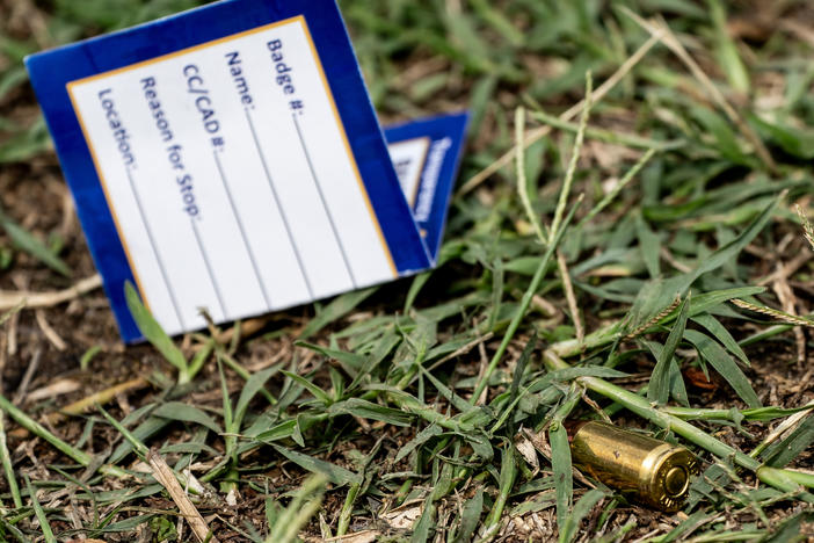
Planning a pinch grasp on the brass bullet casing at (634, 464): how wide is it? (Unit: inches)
The brass bullet casing at (634, 464): about 0.4 inches.

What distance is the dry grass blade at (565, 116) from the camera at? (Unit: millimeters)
Maybe 239 millimeters.

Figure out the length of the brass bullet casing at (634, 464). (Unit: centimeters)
2.0 centimeters.

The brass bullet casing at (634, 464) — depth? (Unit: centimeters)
Somewhere near 17.5 centimeters.

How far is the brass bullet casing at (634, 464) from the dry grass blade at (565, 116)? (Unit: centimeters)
The distance is about 8.9 centimeters.

